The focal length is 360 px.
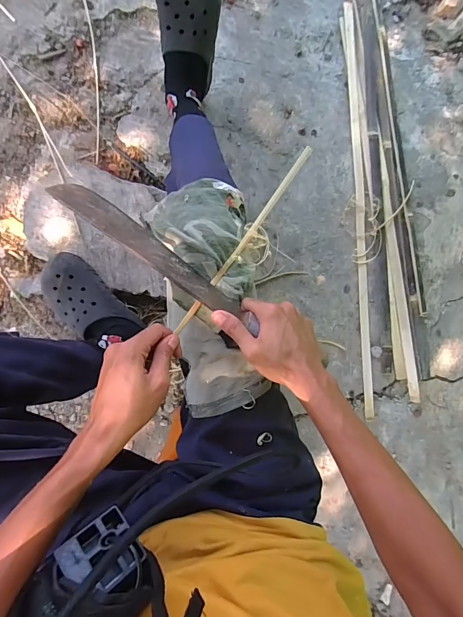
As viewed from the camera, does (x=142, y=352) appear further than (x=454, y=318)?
No

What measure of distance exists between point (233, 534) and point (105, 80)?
942 mm

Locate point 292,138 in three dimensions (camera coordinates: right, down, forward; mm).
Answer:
(146, -407, 861)

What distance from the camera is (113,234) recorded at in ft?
1.30

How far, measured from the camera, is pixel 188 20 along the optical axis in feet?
2.17

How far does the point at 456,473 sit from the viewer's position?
857 millimetres

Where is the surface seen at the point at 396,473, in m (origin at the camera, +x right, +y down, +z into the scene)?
(0.167, 0.167, 0.356)

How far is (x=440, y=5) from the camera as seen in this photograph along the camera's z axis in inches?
36.61

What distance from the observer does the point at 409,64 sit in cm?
92.9

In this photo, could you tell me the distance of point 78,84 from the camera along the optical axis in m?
0.83

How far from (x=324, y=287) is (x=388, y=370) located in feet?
0.83

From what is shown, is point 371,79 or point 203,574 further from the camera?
point 371,79

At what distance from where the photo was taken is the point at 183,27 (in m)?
0.67

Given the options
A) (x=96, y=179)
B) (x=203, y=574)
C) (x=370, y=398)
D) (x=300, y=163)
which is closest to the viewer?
(x=203, y=574)

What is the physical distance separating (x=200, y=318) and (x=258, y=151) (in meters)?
0.56

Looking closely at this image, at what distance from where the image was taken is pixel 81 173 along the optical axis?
29.71 inches

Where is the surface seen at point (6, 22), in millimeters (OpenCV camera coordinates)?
(-510, -647, 829)

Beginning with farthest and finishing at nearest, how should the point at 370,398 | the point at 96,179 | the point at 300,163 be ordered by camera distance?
the point at 370,398, the point at 96,179, the point at 300,163

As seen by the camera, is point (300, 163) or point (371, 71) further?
point (371, 71)

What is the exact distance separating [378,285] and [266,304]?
522mm

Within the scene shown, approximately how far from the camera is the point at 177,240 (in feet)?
1.51

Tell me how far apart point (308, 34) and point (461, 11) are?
39.5cm

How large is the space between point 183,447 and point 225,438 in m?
0.09
